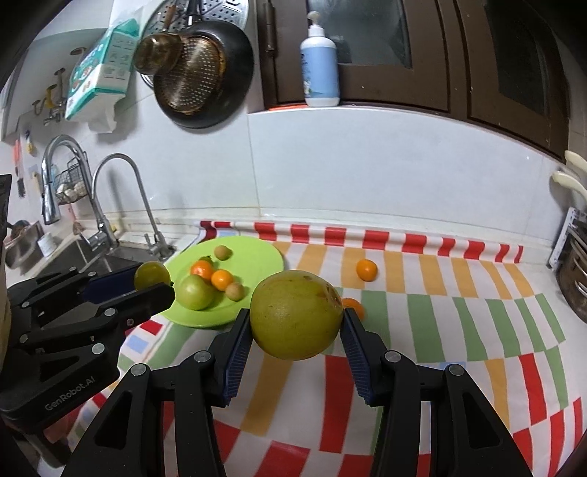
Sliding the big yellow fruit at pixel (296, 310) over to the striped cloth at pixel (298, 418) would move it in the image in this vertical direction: down.
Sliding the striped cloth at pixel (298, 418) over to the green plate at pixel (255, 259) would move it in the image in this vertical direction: up.
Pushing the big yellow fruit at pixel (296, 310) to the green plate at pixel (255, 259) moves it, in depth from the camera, farther
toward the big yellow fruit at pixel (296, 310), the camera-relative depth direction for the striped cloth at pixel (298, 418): closer
